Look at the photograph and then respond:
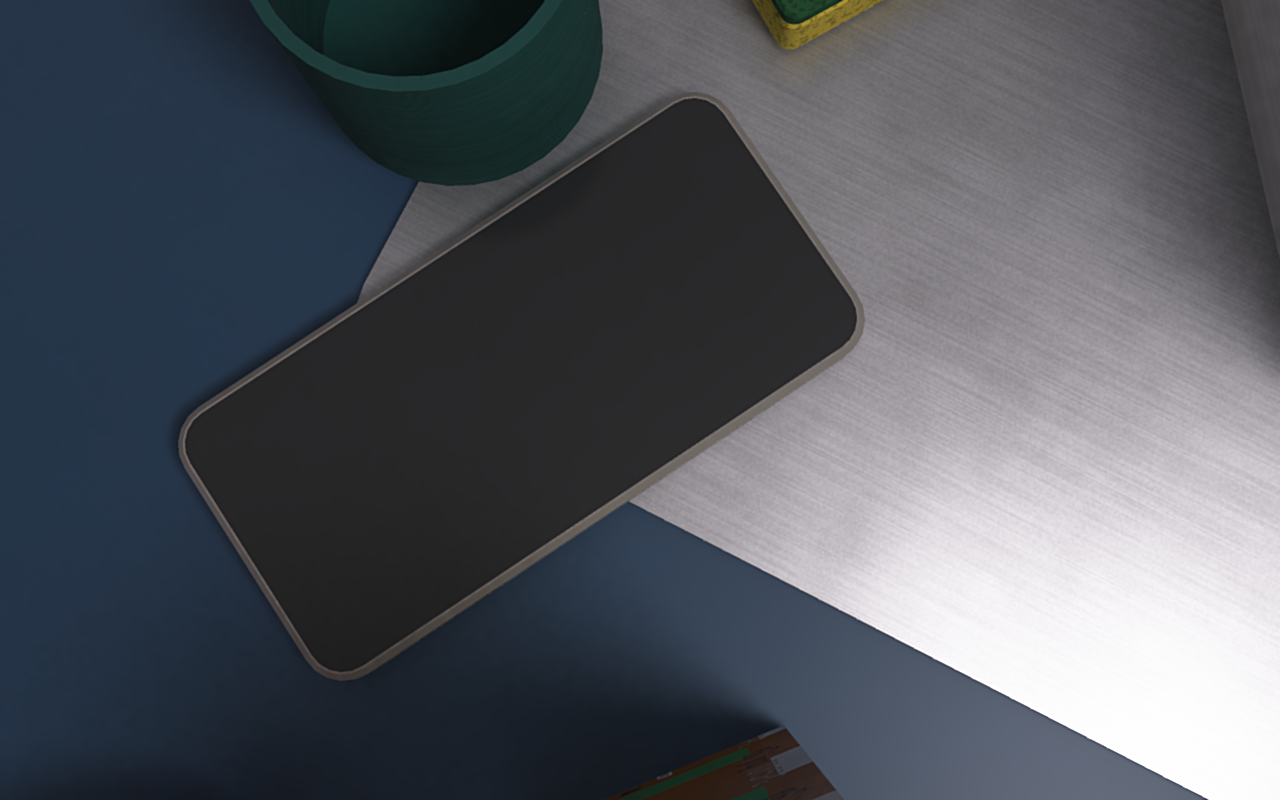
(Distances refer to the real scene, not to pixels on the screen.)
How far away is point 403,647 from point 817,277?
0.423 ft

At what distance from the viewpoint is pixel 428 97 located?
13.62 inches

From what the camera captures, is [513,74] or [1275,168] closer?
[513,74]

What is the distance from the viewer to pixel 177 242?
0.422 m

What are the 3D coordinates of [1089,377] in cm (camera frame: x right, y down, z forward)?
(10.6, -0.5, 41.0)

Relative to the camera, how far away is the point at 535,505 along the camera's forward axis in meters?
0.401

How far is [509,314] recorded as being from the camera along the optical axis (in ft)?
1.334

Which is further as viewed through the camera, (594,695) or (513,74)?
(594,695)

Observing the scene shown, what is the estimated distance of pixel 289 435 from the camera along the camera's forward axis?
405mm

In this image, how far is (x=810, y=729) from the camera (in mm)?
405

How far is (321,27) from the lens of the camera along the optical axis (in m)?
0.418

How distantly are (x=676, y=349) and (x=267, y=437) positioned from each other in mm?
98

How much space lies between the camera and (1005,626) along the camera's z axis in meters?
0.404

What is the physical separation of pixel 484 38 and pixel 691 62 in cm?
5.0

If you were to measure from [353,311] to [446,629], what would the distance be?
78 mm

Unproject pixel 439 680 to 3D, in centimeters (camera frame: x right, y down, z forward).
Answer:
(-4.7, 6.6, 40.8)

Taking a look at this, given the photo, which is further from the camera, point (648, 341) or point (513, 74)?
point (648, 341)
